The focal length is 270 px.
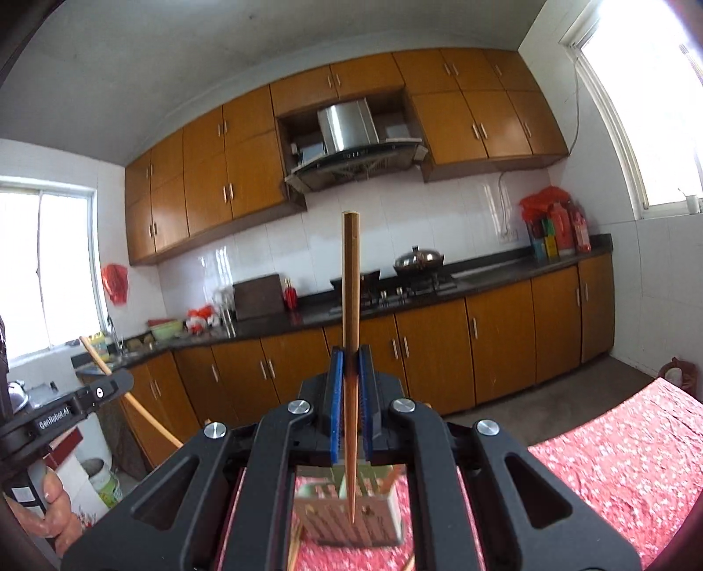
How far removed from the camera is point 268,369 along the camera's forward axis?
145.4cm

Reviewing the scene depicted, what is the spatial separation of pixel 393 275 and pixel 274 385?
1.070 metres

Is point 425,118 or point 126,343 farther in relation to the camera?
point 126,343

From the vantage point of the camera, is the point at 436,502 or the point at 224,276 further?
the point at 224,276

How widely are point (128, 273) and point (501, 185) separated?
123.08 inches

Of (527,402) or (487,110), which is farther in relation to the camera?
(487,110)

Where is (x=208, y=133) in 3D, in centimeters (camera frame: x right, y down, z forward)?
(-105.5, -113.0, 158.2)

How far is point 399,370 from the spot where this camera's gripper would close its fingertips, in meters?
1.331

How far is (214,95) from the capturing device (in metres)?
1.581

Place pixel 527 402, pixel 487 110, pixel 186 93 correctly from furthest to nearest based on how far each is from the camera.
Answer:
pixel 186 93, pixel 487 110, pixel 527 402

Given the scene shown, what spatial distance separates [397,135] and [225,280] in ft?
5.806

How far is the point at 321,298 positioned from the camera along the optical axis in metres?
1.927

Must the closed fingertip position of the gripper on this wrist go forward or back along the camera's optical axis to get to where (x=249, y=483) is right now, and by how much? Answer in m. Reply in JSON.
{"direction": "back", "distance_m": 0.084}

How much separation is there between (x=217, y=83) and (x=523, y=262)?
2.669 m

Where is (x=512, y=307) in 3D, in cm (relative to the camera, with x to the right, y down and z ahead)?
(85.7, 11.6, 126.1)

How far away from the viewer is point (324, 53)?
145.5cm

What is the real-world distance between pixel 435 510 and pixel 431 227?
6.301 feet

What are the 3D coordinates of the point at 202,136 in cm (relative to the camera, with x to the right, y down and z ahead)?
(-111.3, -112.0, 159.0)

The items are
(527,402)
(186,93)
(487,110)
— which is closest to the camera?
(527,402)

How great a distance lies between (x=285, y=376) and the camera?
144.3cm

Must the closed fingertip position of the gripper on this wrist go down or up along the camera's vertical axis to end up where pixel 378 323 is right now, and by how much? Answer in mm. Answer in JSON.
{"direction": "down", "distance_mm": 153}

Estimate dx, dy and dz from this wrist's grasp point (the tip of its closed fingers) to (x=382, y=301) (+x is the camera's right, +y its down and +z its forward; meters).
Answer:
(0.169, 0.050, 1.334)

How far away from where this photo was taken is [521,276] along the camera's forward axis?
4.077 ft

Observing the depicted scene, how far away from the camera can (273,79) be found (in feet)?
4.982

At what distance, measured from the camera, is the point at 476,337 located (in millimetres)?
1302

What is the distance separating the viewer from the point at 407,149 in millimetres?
1403

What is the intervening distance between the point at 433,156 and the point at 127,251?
2.525 m
